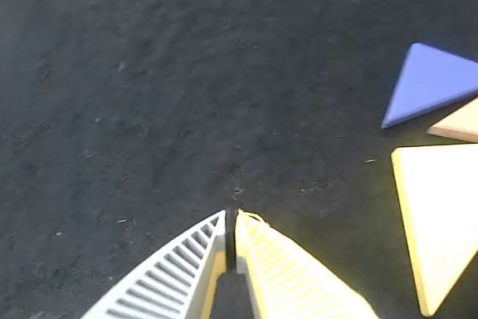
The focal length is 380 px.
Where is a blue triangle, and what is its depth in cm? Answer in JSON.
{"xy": [437, 78], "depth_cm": 17.2}
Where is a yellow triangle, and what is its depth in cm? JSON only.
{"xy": [458, 188], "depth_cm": 15.0}
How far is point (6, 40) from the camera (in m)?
0.191
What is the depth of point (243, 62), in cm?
18.6
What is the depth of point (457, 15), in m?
0.195
